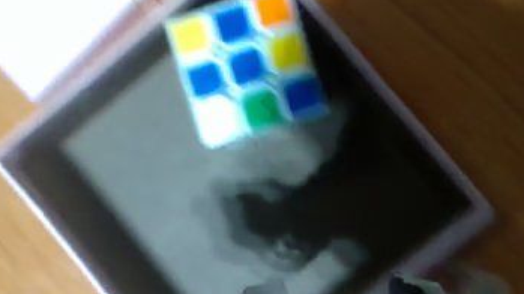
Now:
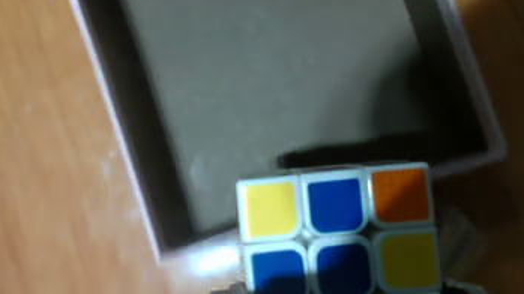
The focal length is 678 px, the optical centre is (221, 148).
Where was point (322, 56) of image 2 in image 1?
[286, 148]
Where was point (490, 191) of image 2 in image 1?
[489, 219]
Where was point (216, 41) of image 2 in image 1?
[183, 169]
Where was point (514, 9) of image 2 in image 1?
[447, 43]
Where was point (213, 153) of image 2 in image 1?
[218, 276]
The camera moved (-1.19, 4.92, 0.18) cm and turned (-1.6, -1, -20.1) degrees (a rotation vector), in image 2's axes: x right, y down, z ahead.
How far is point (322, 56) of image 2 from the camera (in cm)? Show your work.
Same point in image 1: (286, 148)
Lens distortion: small
Without the rotation = (286, 148) rotated by (1.6, 1, 20.1) degrees = (297, 154)
Shift in y = 154 - 56 = 98 px
Pixels from centre = 154 - 148 = 6 px
Depth = (focal length * move down - pixels from centre * move ahead) / shift = (678 * 4.92 - 6 * 0.18) / 98 = (3335.76 - 1.08) / 98 = 3334.68 / 98 = 34.0 cm
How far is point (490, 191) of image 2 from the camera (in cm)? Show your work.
Same point in image 1: (489, 219)
Lens distortion: small
Without the rotation = (489, 219) rotated by (1.6, 1, 20.1) degrees = (464, 291)
Shift in y = 291 - 191 = 100 px
Pixels from centre = 291 - 148 = 143 px
Depth = (focal length * move down - pixels from centre * move ahead) / shift = (678 * 4.92 - 143 * 0.18) / 100 = (3335.76 - 25.74) / 100 = 3310.02 / 100 = 33.1 cm
